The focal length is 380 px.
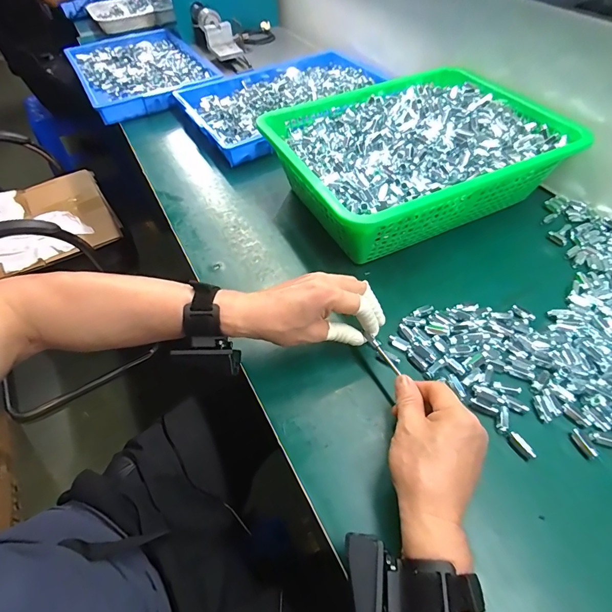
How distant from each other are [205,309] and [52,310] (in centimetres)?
13.6

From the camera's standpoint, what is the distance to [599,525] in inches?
12.90

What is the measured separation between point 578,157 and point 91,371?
139.1 centimetres

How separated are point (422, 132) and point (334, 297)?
32.9 cm

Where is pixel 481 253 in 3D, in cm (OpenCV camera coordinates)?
(25.0, -7.5, 53.8)

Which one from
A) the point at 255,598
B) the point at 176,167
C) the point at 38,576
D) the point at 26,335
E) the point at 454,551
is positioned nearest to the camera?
the point at 454,551

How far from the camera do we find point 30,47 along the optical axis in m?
1.471

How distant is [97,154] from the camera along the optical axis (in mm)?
1824

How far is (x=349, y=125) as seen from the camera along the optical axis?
594 millimetres

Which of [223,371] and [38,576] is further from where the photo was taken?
[223,371]

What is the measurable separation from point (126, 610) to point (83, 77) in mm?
1078

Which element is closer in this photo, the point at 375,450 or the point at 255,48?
the point at 375,450

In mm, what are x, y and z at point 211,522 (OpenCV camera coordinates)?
(-126, 289, 503)

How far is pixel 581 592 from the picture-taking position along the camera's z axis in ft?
0.984

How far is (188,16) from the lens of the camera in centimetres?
100.9

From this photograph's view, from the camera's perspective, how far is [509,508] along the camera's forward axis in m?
0.344

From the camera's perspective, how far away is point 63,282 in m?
0.357

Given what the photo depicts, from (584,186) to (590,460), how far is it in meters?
0.420

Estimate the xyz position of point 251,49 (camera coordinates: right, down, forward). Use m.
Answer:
(-0.146, -0.686, 1.008)

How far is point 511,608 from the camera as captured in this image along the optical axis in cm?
29.8

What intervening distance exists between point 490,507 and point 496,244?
0.355 meters

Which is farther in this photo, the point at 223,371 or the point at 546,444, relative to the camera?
the point at 223,371

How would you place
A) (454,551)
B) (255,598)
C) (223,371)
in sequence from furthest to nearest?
(223,371), (255,598), (454,551)
